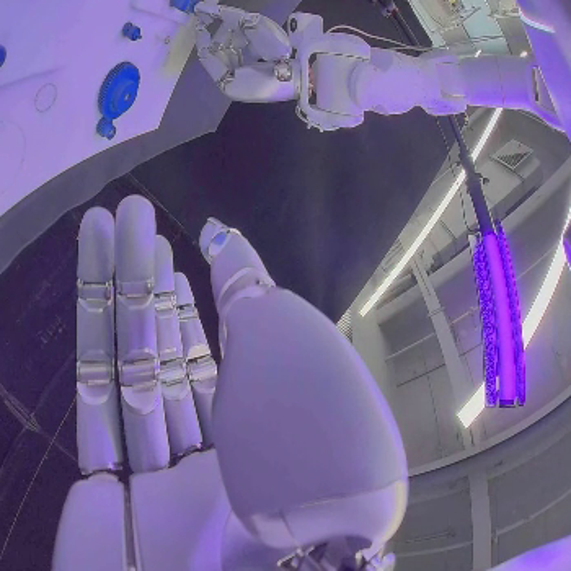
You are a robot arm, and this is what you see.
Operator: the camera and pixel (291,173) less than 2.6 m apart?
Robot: yes
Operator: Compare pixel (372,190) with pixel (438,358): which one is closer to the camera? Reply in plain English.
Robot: Pixel (372,190) is closer to the camera.
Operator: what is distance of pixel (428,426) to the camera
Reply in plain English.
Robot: Approximately 2.22 m.
